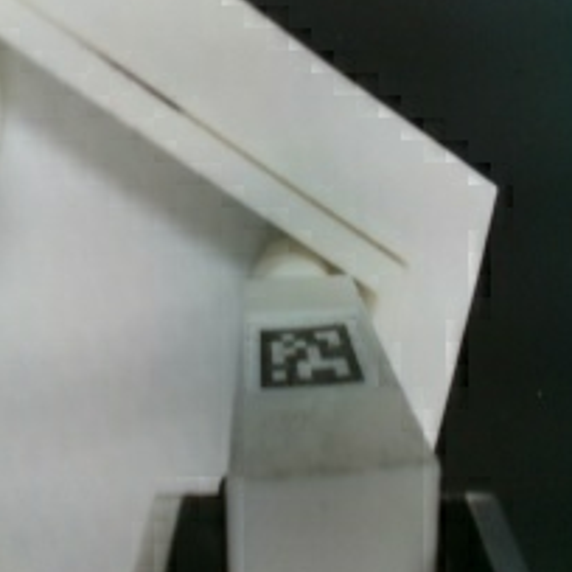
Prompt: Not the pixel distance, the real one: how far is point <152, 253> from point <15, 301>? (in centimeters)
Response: The distance is about 4.6 cm.

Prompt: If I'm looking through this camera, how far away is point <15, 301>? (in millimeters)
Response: The camera is 150 mm from point <15, 301>.

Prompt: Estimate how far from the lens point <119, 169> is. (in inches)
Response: Roughly 5.8 in from the viewpoint.

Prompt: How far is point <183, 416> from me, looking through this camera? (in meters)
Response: 0.158 m, roughly.

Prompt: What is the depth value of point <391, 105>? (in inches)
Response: 5.9 in from the camera.

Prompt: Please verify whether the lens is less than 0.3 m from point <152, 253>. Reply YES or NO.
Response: YES

